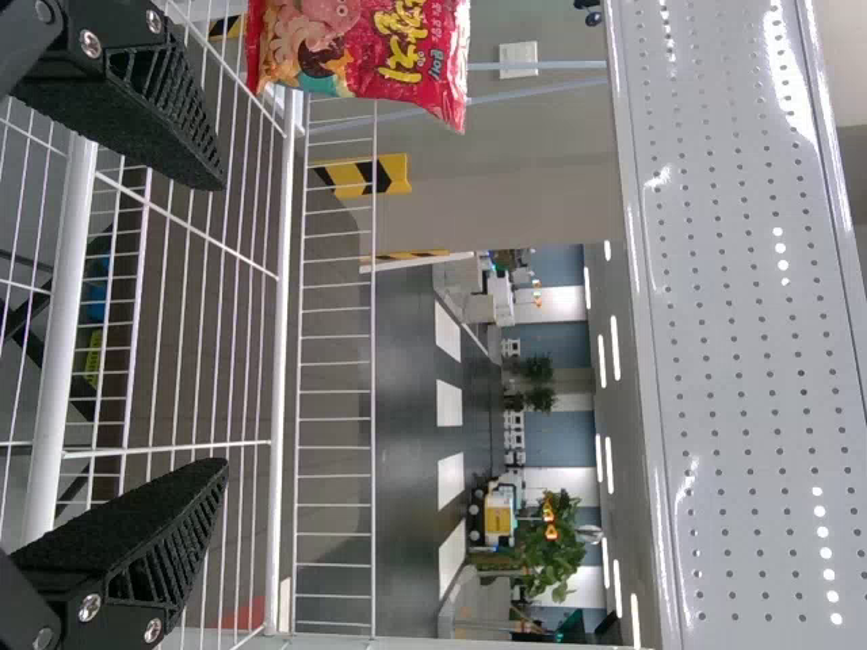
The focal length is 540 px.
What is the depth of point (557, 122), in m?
1.61
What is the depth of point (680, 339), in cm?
47.2
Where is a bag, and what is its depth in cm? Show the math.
Position in the image: (366, 48)
Edge pixels: (247, 66), (468, 66)
Span in the image = 468 − 247 = 221 px
Real span ≈ 22.2 cm
Distance from the camera = focal length × real span ÷ span in the image = 540 × 22.2 ÷ 221 = 54.2 cm
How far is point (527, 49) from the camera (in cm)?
167.6
